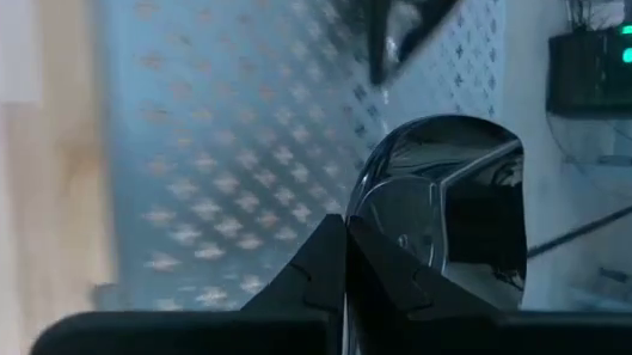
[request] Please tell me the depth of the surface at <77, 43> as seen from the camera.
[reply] 21.9 centimetres
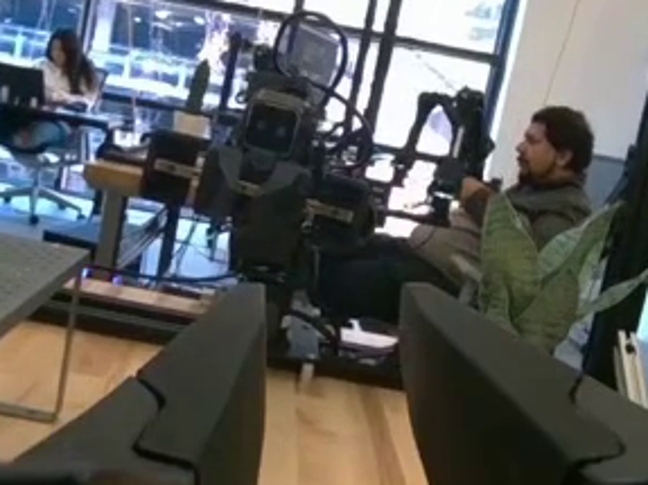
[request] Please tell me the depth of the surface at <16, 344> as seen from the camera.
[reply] 68.6 centimetres
